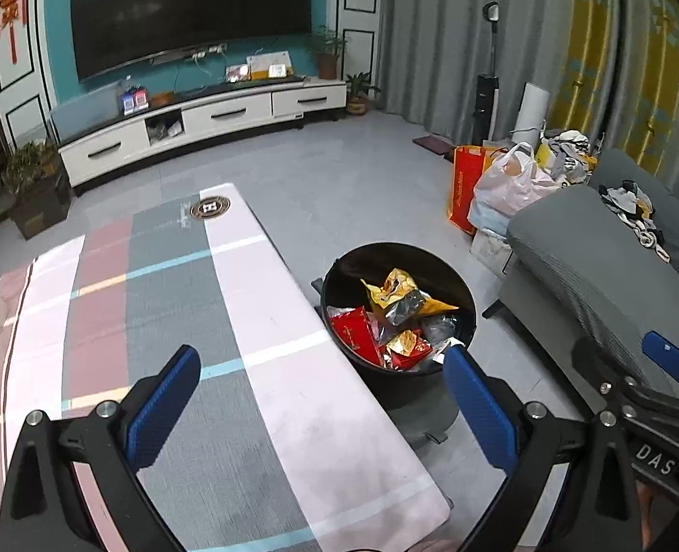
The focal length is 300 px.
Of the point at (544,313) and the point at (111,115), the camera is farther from the point at (111,115).
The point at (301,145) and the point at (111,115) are 1.27 m apart.
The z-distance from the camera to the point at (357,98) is 2.19 m.
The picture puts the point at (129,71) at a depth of 1.19 m.
